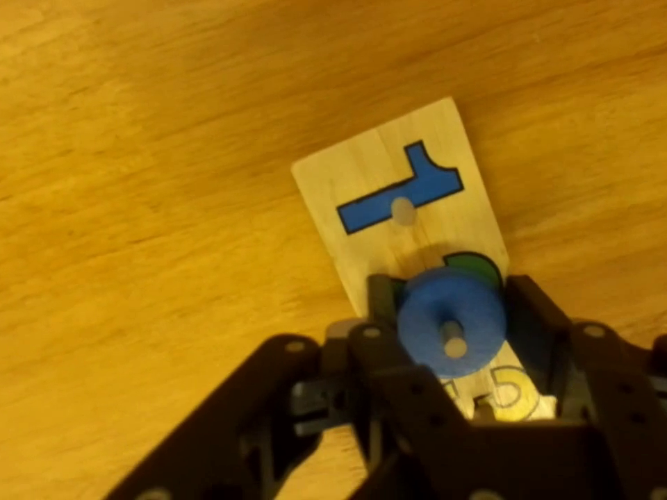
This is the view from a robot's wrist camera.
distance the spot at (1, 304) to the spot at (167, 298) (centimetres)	6
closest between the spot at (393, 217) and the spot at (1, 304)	spot at (393, 217)
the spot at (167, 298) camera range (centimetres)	18
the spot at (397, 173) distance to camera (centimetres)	16
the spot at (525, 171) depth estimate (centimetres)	16
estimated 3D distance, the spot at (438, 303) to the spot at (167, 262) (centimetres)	9
